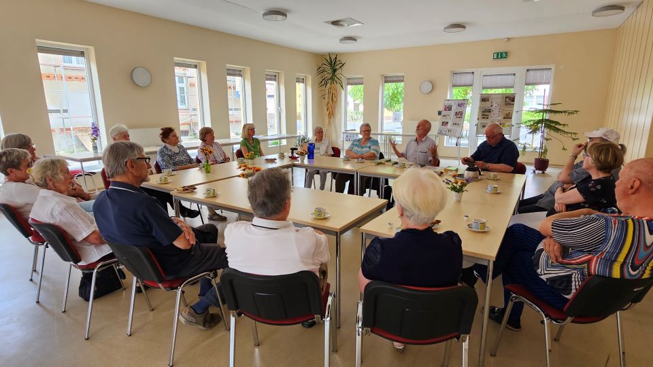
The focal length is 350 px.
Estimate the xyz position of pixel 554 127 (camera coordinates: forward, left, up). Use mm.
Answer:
(7156, -4626, 1141)

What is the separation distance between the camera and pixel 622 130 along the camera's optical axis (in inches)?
235

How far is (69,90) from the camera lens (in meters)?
5.59

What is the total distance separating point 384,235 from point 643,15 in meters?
6.18

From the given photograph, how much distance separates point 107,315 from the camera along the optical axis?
2.44 metres

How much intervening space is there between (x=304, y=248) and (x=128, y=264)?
1087 mm

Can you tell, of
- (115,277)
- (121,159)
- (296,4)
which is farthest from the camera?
(296,4)

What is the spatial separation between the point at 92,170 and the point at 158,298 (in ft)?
13.4

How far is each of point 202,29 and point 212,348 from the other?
6.74 metres

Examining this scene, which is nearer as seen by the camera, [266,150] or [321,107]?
[266,150]

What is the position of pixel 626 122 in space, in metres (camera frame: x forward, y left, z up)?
(5.79, -4.93, 1.00)

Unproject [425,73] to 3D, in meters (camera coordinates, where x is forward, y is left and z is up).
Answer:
(9.29, -2.61, 2.92)

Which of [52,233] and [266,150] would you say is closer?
[52,233]

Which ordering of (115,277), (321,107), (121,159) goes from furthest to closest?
(321,107), (115,277), (121,159)

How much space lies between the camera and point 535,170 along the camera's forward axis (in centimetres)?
753

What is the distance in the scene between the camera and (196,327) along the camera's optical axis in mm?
2301

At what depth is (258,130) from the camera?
344 inches

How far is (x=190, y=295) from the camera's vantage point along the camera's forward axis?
8.86 feet

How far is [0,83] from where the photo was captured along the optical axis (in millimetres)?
4672

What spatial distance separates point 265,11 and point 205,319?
512 cm

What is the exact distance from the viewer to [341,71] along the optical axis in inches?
412

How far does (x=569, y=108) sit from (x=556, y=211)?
682cm

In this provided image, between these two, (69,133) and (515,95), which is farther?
(515,95)
